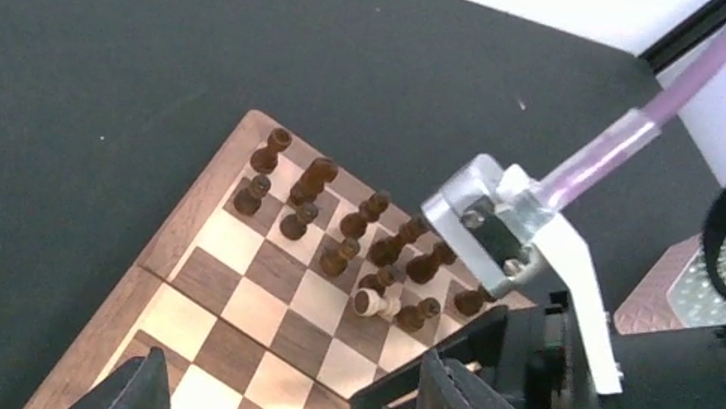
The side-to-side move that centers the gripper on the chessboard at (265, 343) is 0.7 inches left.
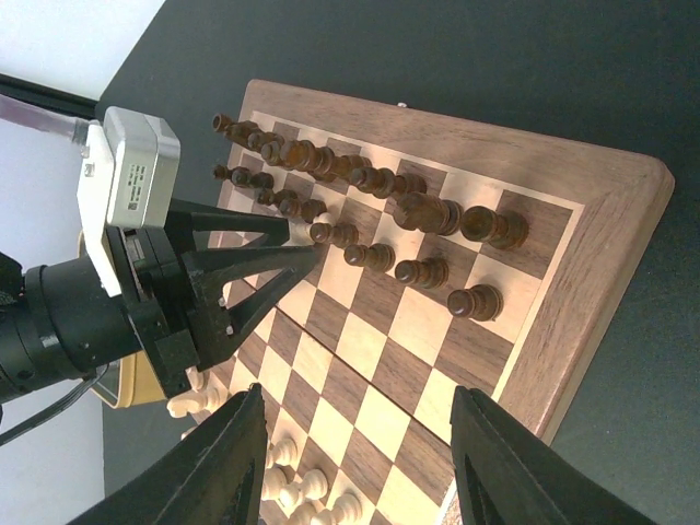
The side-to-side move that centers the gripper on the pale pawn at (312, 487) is 0.9 inches left.
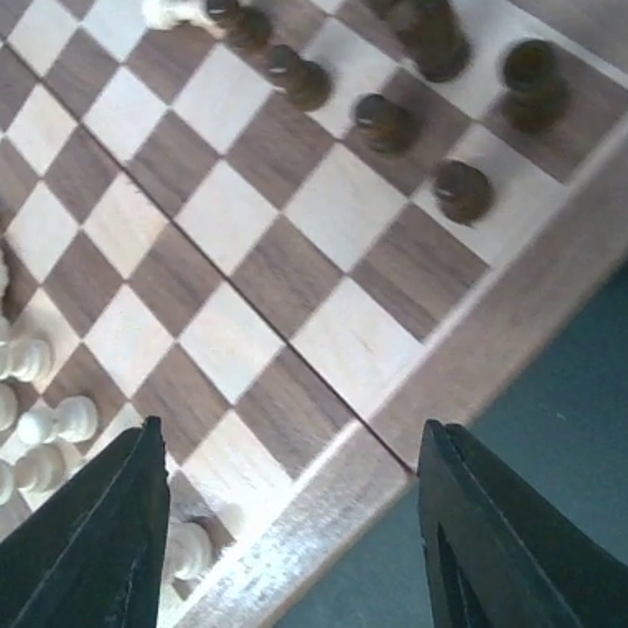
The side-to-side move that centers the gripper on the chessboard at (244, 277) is 0.6 inches left.
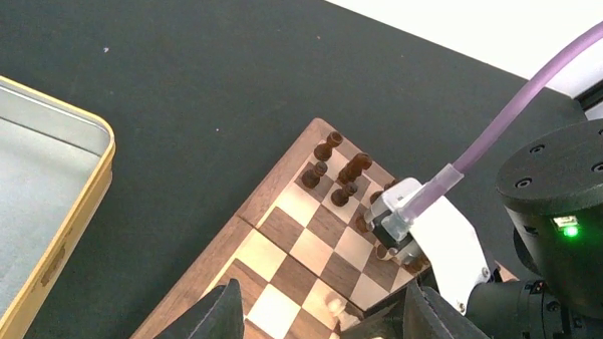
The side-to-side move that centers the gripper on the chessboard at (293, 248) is 1.0 inches left.
